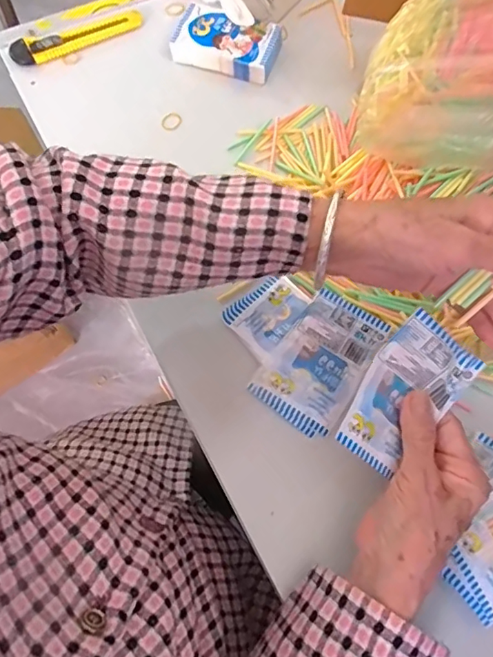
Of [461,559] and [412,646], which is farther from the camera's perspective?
[461,559]

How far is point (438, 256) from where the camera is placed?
273mm

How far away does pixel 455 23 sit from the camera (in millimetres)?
444

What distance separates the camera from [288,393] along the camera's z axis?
1.272 feet

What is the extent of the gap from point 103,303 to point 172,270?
847 millimetres

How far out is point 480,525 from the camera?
33.9cm

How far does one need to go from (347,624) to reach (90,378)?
0.875 metres

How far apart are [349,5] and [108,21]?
266mm

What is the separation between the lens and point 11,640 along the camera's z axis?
0.196 meters

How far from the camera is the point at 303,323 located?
40.6 cm

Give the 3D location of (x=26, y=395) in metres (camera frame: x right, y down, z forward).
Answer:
(-0.470, 0.142, 1.047)

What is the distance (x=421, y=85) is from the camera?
1.451 ft

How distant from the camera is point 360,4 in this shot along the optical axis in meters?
0.514

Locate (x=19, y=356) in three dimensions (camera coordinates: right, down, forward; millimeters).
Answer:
(-371, 46, 800)

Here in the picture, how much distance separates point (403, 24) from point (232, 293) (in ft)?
0.976

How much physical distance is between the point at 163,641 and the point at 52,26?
59.8 cm

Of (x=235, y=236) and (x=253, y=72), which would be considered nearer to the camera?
(x=235, y=236)

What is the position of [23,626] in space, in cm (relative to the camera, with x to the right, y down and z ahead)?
(-9.5, 12.6, 21.0)

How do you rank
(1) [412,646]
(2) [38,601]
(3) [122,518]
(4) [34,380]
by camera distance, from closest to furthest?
(2) [38,601] → (1) [412,646] → (3) [122,518] → (4) [34,380]

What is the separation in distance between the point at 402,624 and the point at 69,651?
0.583 ft

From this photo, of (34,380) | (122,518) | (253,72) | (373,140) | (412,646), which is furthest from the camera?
(34,380)

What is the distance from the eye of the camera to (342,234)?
0.940 feet

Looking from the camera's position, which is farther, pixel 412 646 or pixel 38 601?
pixel 412 646
